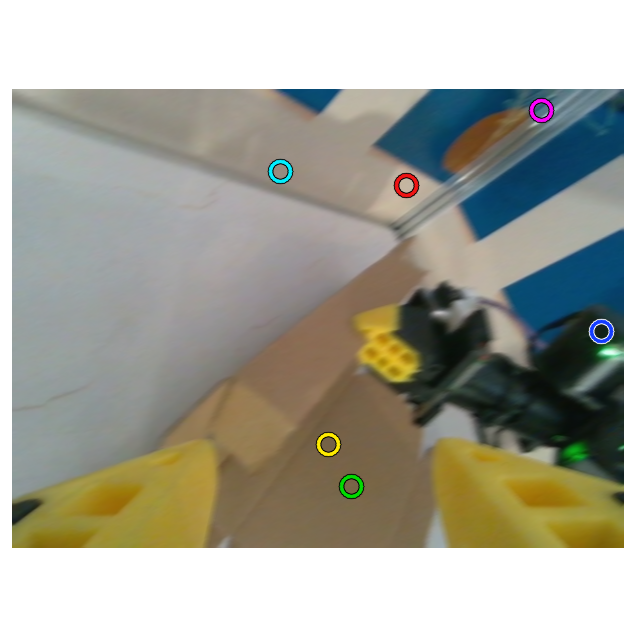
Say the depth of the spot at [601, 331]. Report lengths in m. 0.270 m
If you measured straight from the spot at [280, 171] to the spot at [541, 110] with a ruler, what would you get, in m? 0.483 m
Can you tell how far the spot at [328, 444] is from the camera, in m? 0.438 m
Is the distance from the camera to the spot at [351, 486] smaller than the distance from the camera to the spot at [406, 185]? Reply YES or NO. YES
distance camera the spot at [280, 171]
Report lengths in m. 0.602 m
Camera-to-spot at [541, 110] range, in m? 0.665 m
